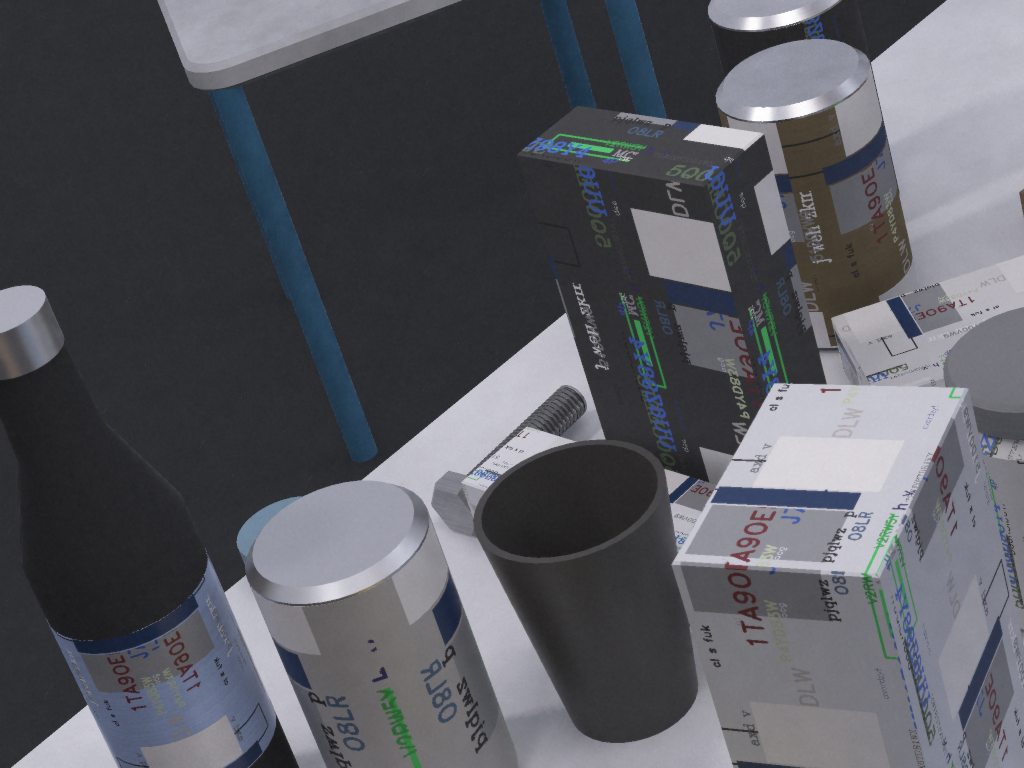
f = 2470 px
For this image, determine the depth of the can at pixel (827, 172). 102.5 centimetres.
Would you say the surface at (37, 33) is behind the box at pixel (672, 278), depth-wise, from the camera's view? Yes.
What's the spatial distance between the can at pixel (827, 172) and the box at pixel (672, 278)? 14.1 centimetres.
Compute the depth of the surface at (21, 81) in camera coordinates. 361.7 centimetres.
Of the cup at pixel (599, 594) and the surface at (353, 340), which sits deeper in the scene? The surface at (353, 340).
How much distance lies between the cup at pixel (599, 594) and the surface at (199, 628), point to point? 13.9 centimetres.
